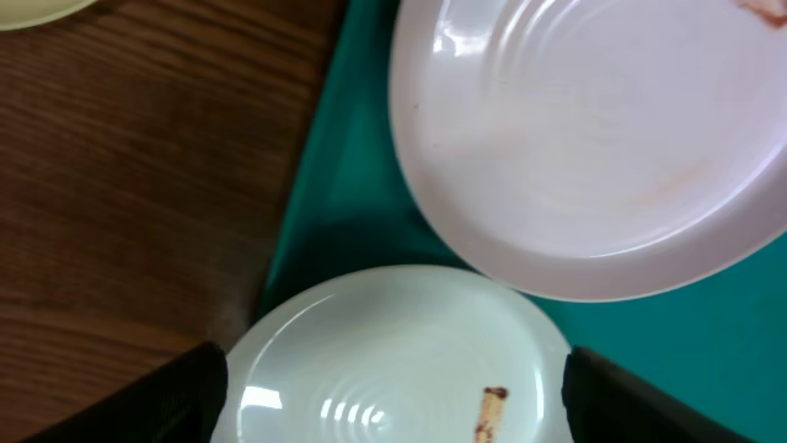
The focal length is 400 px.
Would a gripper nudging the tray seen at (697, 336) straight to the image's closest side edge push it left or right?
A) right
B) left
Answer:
A
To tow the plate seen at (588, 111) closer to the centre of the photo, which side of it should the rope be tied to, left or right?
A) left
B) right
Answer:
A
